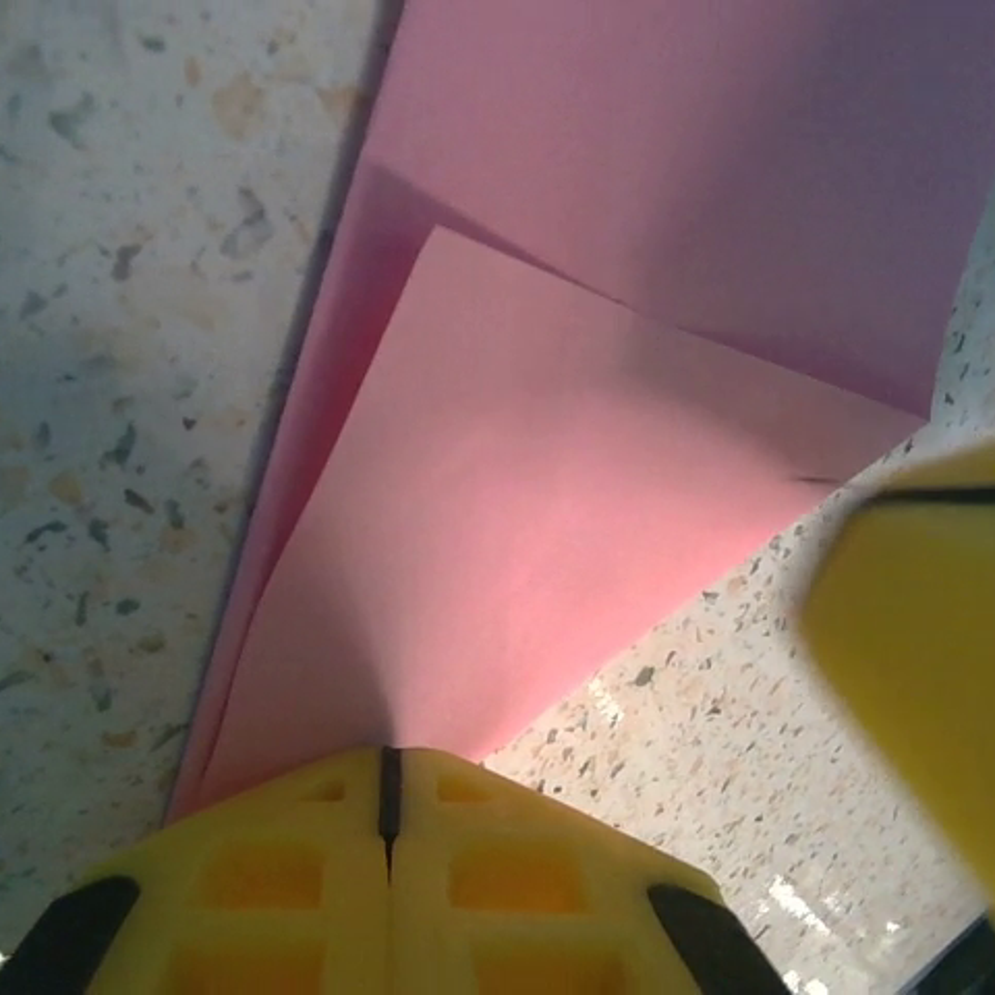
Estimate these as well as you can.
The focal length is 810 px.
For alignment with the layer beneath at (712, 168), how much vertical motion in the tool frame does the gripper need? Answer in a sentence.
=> The layer beneath at (712, 168) is 0.065 m up.
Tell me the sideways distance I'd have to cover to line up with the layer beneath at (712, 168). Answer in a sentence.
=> It comes to 0.035 m right.
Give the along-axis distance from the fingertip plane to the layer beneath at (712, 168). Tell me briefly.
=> About 0.028 m along the axis.
